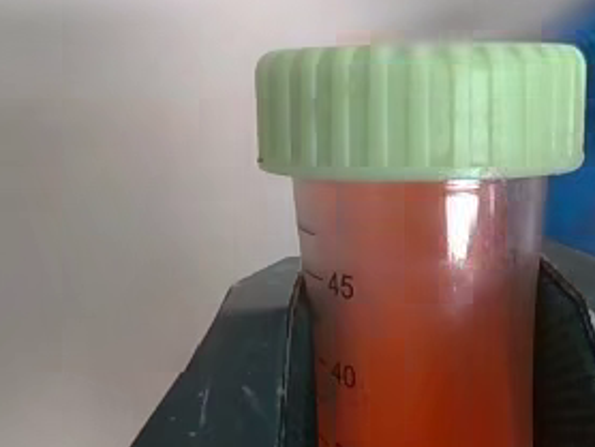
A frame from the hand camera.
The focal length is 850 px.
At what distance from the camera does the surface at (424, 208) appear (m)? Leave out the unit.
0.076

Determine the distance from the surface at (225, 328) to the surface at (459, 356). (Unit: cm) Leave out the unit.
2.2

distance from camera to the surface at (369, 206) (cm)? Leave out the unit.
7.8

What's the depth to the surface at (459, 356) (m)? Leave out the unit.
0.080

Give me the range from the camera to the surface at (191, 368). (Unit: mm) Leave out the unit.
74

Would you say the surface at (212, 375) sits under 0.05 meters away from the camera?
no

